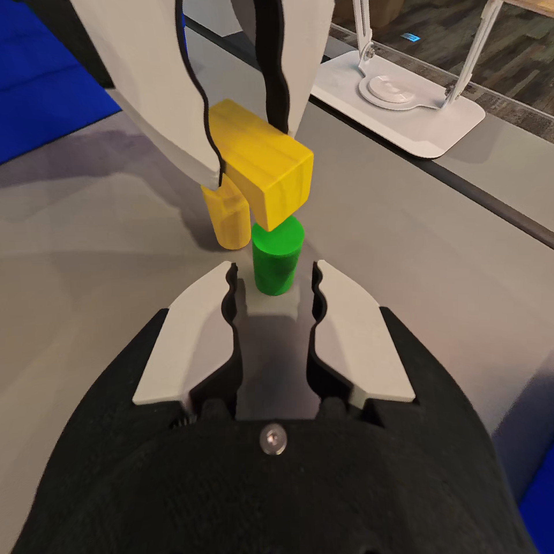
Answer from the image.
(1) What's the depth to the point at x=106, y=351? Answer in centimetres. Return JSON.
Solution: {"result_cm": 15.8}
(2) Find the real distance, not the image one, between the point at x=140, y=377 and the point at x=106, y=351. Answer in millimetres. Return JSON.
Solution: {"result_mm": 121}
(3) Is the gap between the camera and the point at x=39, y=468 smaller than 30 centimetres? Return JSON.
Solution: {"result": true}
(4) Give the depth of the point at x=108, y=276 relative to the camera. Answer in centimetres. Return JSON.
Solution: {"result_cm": 18.2}
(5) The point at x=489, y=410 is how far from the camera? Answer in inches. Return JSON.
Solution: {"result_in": 6.0}
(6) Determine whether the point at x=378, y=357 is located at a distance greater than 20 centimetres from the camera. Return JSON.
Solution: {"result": false}
